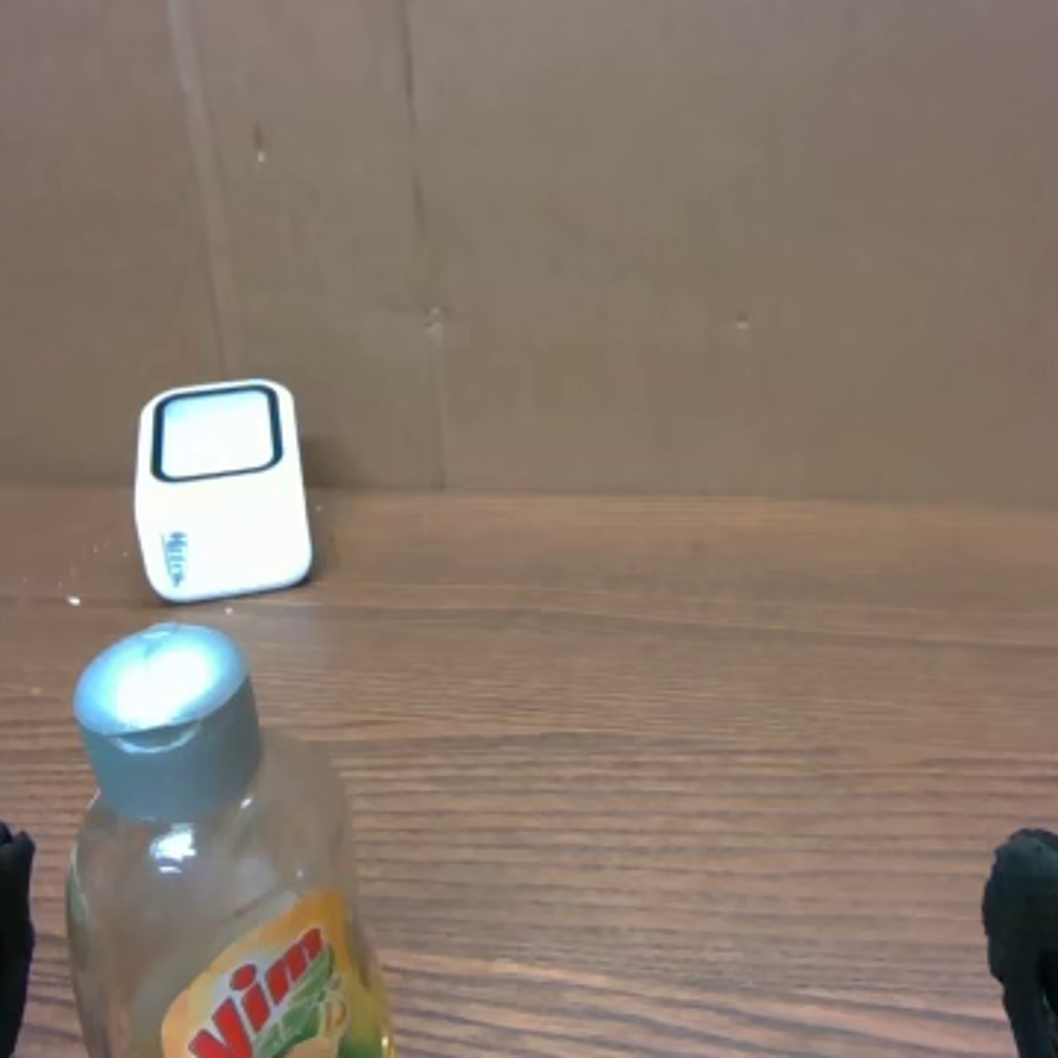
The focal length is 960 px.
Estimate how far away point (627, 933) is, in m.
0.313
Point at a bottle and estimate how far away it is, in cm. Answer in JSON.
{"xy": [224, 965], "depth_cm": 18.2}
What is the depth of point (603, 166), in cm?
54.8
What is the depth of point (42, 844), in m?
0.362
